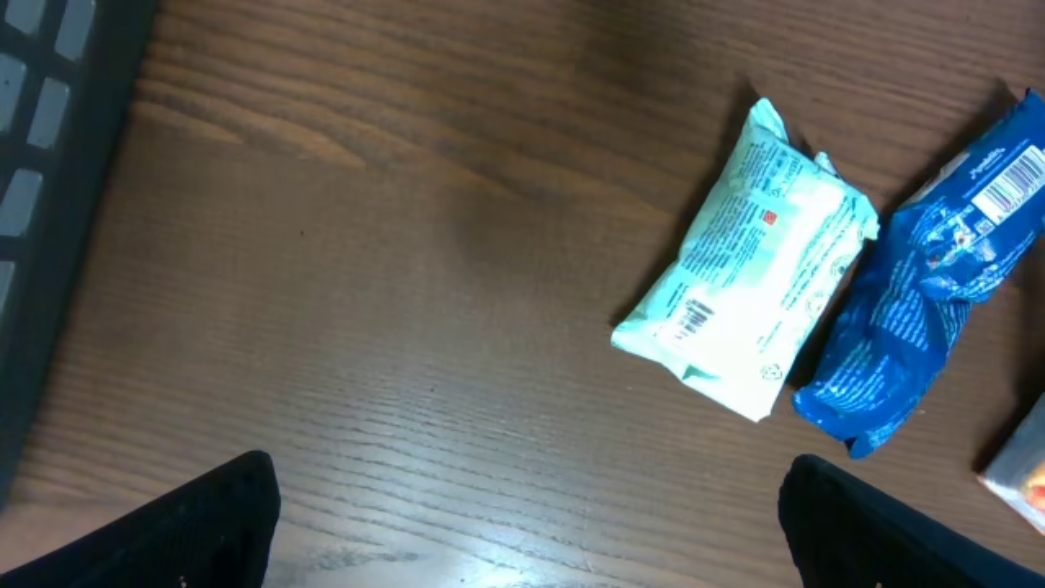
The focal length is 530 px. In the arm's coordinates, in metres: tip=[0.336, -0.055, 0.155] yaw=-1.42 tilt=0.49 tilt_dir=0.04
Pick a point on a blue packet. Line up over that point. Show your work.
Blue packet: pixel (964, 231)
Spot straight below the gripper: (503, 374)
Gap right in the image: about 0.212 m
Gap up in the image: about 0.071 m
Image right, in the arm's axes = (cos(yaw), sin(yaw)) = (cos(-1.42), sin(-1.42)) = (0.150, -0.989)
Image up, in the arm's axes = (-sin(yaw), cos(yaw)) = (0.989, 0.150)
Move = gap right * image right + gap up * image up = 0.212 * (0.150, -0.989) + 0.071 * (0.989, 0.150) = (0.102, -0.199) m
Target = tip + move = (0.336, -0.055) + (0.102, -0.199) = (0.438, -0.254) m
Distance to move = sqrt(0.102^2 + (-0.199)^2) = 0.224 m
Already lined up (within 0.02 m)? 0.224 >= 0.02, so no
